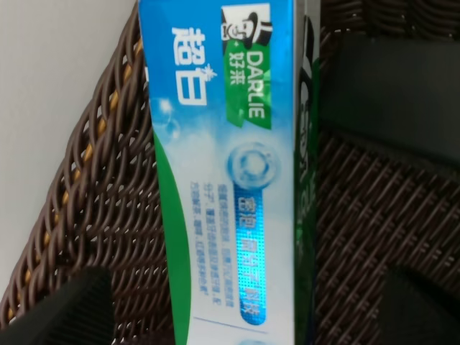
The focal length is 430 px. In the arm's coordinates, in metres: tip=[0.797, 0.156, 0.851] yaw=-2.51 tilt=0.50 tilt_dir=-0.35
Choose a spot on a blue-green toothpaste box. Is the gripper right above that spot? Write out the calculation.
Blue-green toothpaste box: pixel (230, 164)
Spot straight below the gripper: (252, 277)
Error right in the image: about -0.003 m
Error up in the image: about 0.033 m
Image right, in the arm's axes = (cos(yaw), sin(yaw)) = (cos(-2.51), sin(-2.51)) = (-0.807, -0.590)
Image up, in the arm's axes = (-sin(yaw), cos(yaw)) = (0.590, -0.807)
Move = error right * image right + error up * image up = -0.003 * (-0.807, -0.590) + 0.033 * (0.590, -0.807) = (0.022, -0.025) m
Target = tip + move = (0.797, 0.156) + (0.022, -0.025) = (0.819, 0.131) m
Length of the move = sqrt(0.022^2 + (-0.025)^2) = 0.033 m
Lined up (within 0.02 m)? 0.033 >= 0.02, so no
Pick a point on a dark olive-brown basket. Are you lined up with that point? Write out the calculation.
Dark olive-brown basket: pixel (93, 202)
Spot straight below the gripper: (252, 277)
Error right in the image: about -0.076 m
Error up in the image: about 0.020 m
Image right, in the arm's axes = (cos(yaw), sin(yaw)) = (cos(-2.51), sin(-2.51)) = (-0.807, -0.590)
Image up, in the arm's axes = (-sin(yaw), cos(yaw)) = (0.590, -0.807)
Move = error right * image right + error up * image up = -0.076 * (-0.807, -0.590) + 0.020 * (0.590, -0.807) = (0.073, 0.029) m
Target = tip + move = (0.797, 0.156) + (0.073, 0.029) = (0.870, 0.185) m
Length of the move = sqrt(0.073^2 + 0.029^2) = 0.079 m
Lined up (within 0.02 m)? 0.079 >= 0.02, so no
